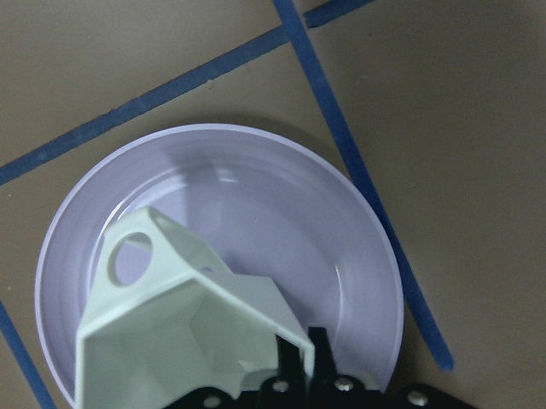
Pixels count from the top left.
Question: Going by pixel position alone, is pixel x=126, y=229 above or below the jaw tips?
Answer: Above.

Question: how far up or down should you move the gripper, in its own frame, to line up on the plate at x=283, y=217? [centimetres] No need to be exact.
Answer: Up by 4 centimetres.

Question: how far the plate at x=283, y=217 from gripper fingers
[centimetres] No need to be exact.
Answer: 8 centimetres.

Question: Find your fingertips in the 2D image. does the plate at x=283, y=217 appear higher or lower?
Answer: Higher.

